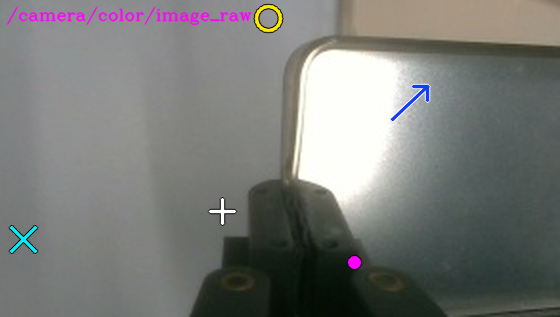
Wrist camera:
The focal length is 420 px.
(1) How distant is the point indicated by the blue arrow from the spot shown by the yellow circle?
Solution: 12.1 centimetres.
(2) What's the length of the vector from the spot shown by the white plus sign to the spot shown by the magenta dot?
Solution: 10.9 centimetres.
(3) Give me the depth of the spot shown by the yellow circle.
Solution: 20.9 centimetres.
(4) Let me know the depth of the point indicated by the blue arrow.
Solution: 10.8 centimetres.
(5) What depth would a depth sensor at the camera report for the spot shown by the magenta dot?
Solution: 7.5 centimetres.
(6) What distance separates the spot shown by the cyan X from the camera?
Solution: 14.9 centimetres.
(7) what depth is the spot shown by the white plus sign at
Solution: 17.7 centimetres.
